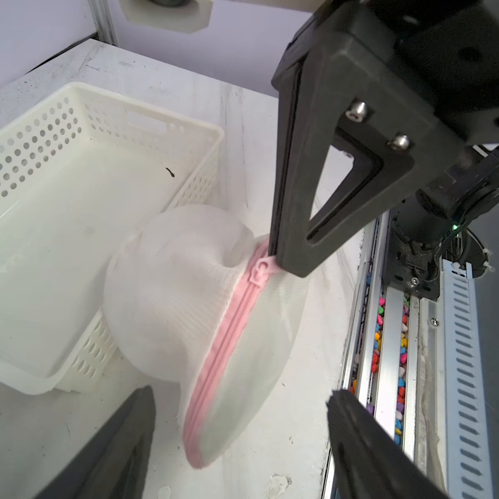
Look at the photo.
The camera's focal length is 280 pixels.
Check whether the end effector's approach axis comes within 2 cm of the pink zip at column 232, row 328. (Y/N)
Y.
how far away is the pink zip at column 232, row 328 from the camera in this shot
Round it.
Around 13 cm.
